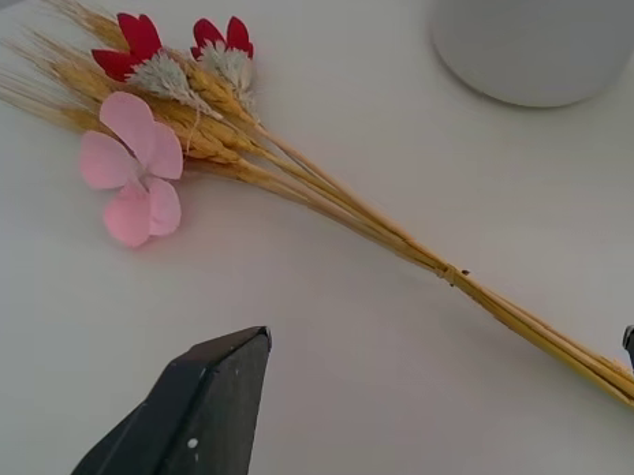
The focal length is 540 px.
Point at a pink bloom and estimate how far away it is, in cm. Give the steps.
Pixel: (144, 210)
Opposite edges: (104, 102), (166, 234)
Span in pixels = √((166 − 104)² + (234 − 102)²) = 146 px
Real span ≈ 5.1 cm
Distance from the camera = focal length × real span ÷ span in pixels = 540 × 5.1 ÷ 146 = 18.9 cm
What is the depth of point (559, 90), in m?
0.212
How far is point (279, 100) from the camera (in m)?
0.218
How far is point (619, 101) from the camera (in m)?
0.220
